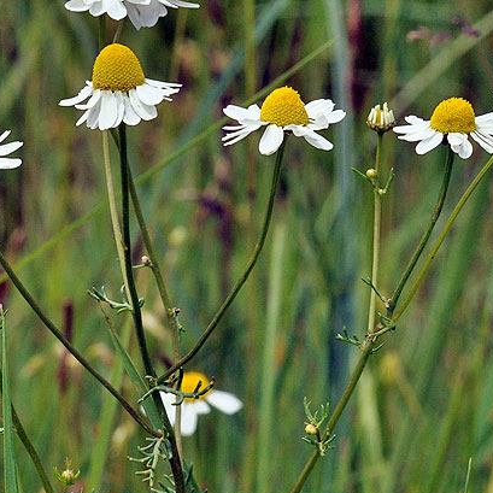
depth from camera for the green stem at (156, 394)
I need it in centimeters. around 26.1 centimeters
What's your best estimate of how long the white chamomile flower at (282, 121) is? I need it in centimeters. around 2.1 centimeters
